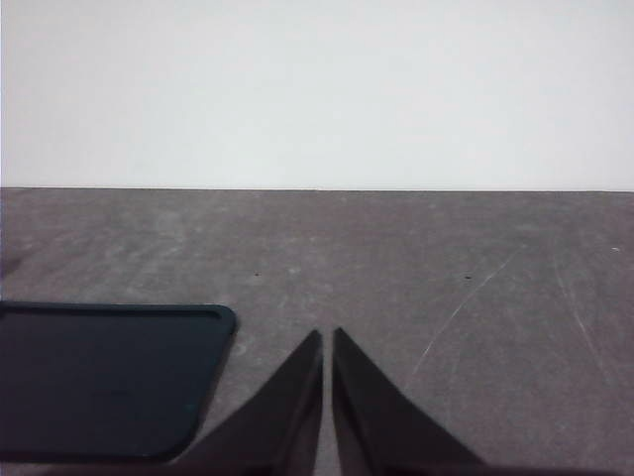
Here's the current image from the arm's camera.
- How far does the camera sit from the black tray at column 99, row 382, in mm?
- Around 327 mm.
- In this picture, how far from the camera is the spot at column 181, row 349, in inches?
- Around 14 in.
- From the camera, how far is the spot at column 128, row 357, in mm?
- Its depth is about 352 mm.
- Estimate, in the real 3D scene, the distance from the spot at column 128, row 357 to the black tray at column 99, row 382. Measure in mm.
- Roughly 29 mm in a straight line.
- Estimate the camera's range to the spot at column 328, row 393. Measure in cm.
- Roughly 32 cm from the viewpoint.
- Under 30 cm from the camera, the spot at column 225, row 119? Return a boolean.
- false
